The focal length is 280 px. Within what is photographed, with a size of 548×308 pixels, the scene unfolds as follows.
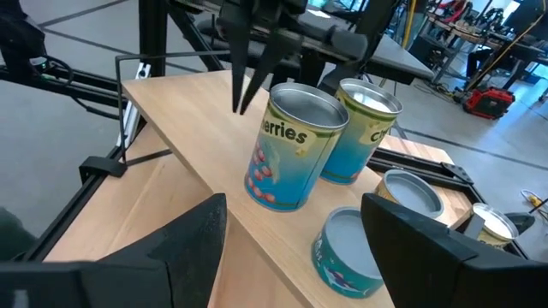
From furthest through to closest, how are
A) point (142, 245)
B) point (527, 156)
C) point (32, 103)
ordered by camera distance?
point (527, 156), point (32, 103), point (142, 245)

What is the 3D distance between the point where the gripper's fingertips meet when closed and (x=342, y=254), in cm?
11.9

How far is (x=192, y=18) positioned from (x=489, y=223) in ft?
1.874

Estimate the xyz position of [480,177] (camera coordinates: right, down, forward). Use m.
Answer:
(1.992, 0.201, 2.620)

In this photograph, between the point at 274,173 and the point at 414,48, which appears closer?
the point at 274,173

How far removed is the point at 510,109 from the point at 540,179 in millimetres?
2353

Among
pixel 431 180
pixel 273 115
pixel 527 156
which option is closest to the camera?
pixel 273 115

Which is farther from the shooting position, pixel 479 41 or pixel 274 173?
pixel 479 41

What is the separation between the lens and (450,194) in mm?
632

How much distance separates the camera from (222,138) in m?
0.323

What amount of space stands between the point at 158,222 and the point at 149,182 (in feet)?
0.250

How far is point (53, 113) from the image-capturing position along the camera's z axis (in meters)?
1.645

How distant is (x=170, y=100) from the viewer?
353 millimetres

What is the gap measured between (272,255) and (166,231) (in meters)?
0.165

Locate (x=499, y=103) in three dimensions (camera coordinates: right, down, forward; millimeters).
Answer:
(3304, -771, 3984)

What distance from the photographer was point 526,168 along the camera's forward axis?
10.025 ft

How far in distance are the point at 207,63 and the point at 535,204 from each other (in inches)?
128.14

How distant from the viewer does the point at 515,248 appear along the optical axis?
522mm

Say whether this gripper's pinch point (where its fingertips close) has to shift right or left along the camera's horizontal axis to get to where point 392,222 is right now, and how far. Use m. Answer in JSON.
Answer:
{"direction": "right", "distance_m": 0.026}

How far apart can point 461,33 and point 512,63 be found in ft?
2.701

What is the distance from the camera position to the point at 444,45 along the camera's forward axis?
14.611 ft

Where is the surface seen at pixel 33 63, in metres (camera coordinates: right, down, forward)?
(-0.449, -0.175, 0.522)

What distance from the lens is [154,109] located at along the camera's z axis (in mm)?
330

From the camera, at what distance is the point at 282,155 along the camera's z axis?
0.734 ft

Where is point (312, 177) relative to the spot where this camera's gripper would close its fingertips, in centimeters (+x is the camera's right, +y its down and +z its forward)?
(2.5, 0.0, 13.2)

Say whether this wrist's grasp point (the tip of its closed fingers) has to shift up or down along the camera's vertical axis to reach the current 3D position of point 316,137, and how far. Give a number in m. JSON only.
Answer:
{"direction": "up", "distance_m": 0.033}
